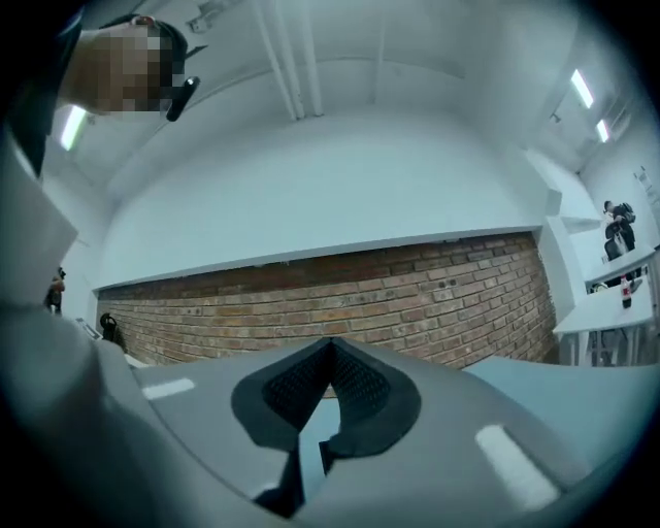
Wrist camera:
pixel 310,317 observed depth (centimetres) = 67.3
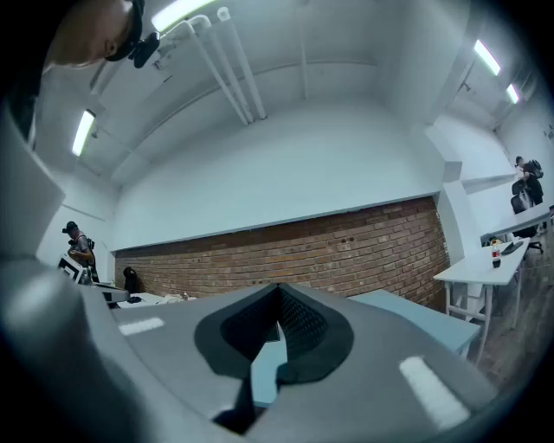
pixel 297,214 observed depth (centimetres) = 92.6
